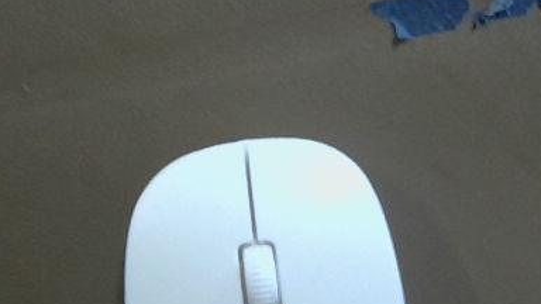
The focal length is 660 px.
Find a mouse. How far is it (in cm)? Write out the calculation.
Pixel: (262, 280)
Opposite edges: (124, 265), (398, 265)
Span in pixels = 398 - 124 = 274 px
Real span: about 5.5 cm
Depth = focal length * real span / span in pixels = 660 * 5.5 / 274 = 13.2 cm
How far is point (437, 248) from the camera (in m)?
0.150
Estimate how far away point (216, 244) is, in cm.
13.2
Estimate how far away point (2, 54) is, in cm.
15.1
